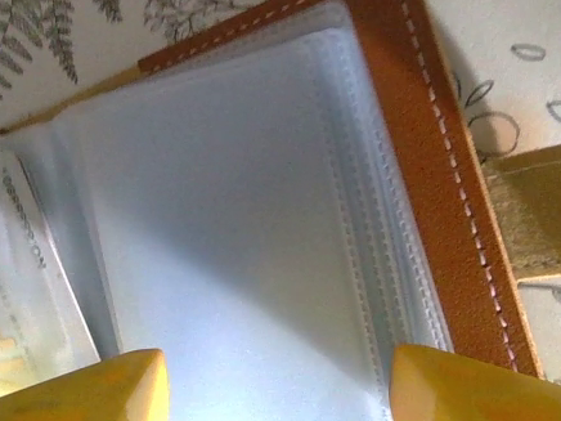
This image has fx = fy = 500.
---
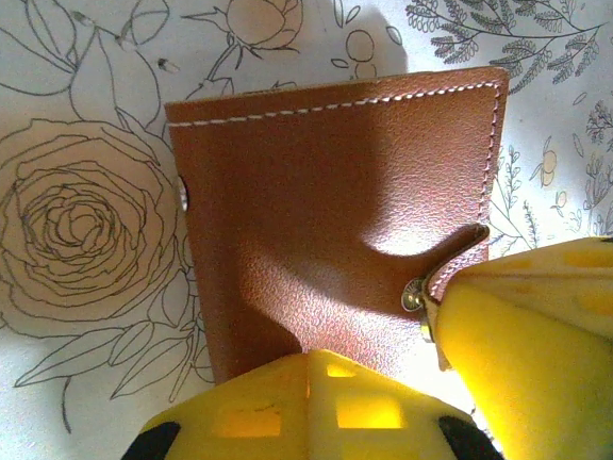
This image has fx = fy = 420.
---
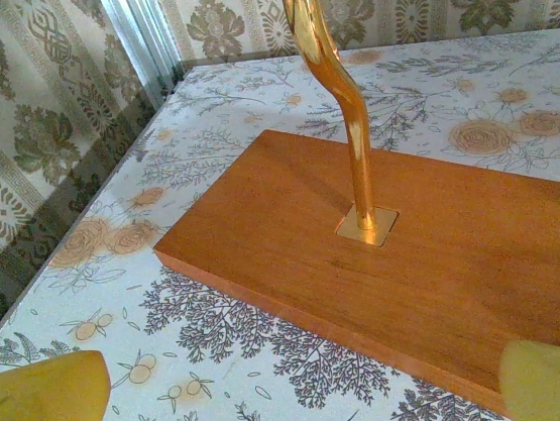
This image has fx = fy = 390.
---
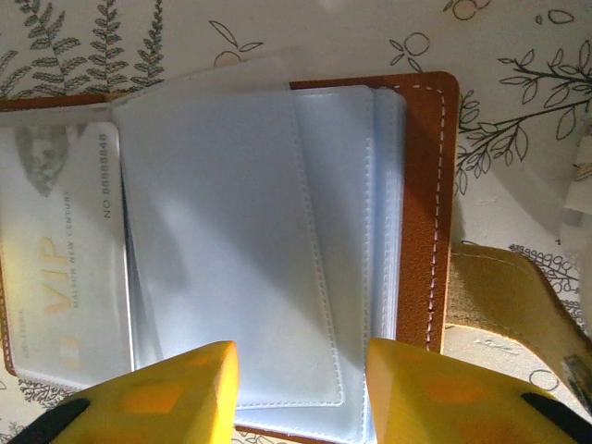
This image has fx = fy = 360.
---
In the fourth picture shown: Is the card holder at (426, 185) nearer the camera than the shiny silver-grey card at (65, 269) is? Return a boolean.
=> true
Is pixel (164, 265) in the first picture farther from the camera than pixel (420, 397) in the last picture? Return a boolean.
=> true
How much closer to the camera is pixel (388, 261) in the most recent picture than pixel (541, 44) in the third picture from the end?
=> 0.049 m
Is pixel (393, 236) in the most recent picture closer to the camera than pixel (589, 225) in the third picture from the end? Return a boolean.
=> true
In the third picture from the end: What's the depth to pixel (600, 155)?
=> 0.182 m
